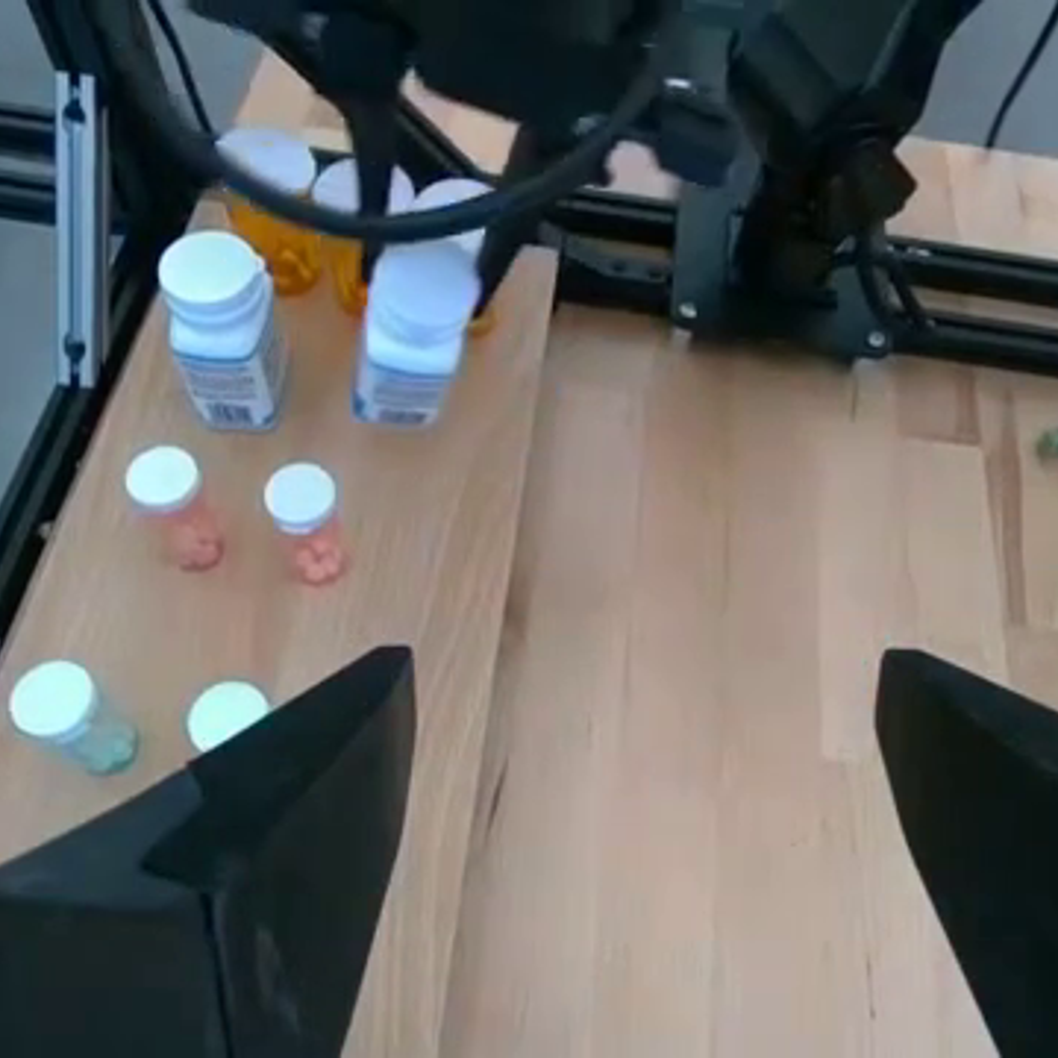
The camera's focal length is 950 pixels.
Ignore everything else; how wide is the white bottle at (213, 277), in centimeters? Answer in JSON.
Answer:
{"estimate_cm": 4.2}
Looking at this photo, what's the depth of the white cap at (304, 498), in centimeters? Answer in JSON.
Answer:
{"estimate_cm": 35.7}
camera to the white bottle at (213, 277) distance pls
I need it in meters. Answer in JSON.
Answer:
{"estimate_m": 0.374}
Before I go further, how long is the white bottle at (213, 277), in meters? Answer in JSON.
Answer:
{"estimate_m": 0.088}
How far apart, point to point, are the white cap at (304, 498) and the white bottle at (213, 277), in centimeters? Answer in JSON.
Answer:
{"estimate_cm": 9.8}
